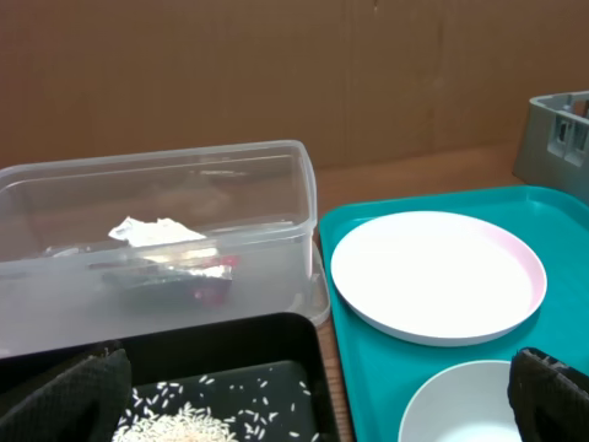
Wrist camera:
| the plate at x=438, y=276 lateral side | Right. |
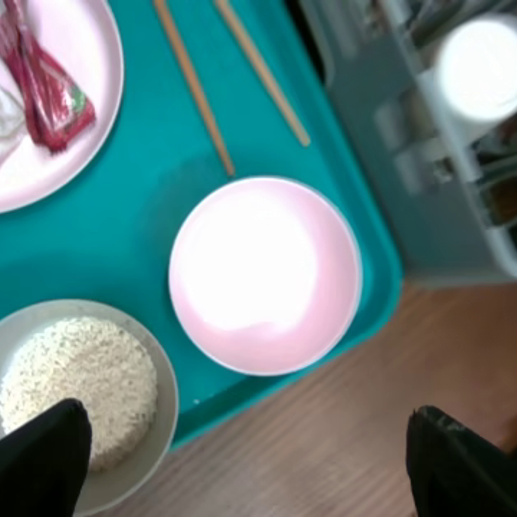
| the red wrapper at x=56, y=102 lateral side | Left. |
